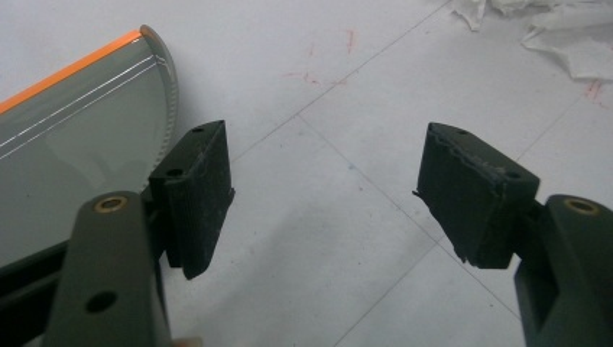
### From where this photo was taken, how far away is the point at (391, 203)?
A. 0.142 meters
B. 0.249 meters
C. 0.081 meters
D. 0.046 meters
A

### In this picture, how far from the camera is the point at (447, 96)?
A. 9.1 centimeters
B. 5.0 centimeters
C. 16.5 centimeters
C

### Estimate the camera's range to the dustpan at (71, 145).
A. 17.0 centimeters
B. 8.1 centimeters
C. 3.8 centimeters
A

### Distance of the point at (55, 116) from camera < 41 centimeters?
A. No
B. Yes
B

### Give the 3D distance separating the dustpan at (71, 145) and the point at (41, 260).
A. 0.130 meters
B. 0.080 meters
A

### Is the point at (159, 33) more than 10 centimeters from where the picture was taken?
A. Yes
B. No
A

